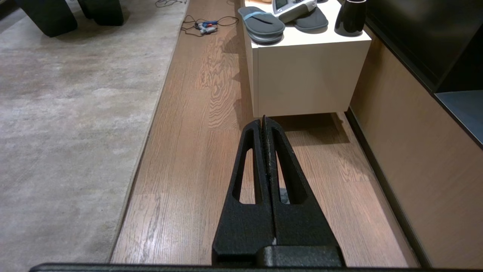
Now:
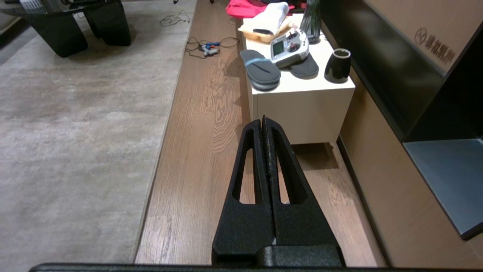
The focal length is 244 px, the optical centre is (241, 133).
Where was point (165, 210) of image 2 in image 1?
[154, 187]
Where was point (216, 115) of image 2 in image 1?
[212, 90]
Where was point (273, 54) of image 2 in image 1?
[275, 8]
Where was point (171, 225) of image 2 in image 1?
[160, 204]
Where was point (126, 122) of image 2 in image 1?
[114, 99]
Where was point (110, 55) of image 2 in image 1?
[101, 34]
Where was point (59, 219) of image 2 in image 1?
[32, 198]
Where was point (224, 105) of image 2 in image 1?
[221, 81]
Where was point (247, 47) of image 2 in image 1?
[246, 5]
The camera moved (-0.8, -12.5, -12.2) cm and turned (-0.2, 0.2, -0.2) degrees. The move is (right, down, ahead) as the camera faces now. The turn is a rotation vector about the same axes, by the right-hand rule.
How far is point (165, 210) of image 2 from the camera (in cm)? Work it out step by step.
Same point in image 1: (154, 187)
Lens distortion: small
Without the rotation = (154, 187) rotated by (0.2, -0.2, 0.2) degrees = (153, 186)
Shift in y = 186 - 210 = -24 px
Pixels from centre = 186 - 133 = 53 px
Depth = (focal length · move down - pixels from centre · move ahead) / shift = (244 · (-12.5) - 53 · (-12.2)) / (-24) = (-3050 - (-646.6)) / (-24) = -2403.4 / (-24) = 100.1 cm
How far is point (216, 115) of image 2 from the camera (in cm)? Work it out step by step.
Same point in image 1: (212, 90)
Lens distortion: small
Without the rotation = (212, 90) rotated by (0.2, -0.2, 0.2) degrees = (211, 89)
Shift in y = 89 - 115 = -26 px
Pixels from centre = 89 - 133 = -44 px
Depth = (focal length · move down - pixels from centre · move ahead) / shift = (244 · (-12.5) - (-44) · (-12.2)) / (-26) = (-3050 - 536.8) / (-26) = -3586.8 / (-26) = 138.0 cm
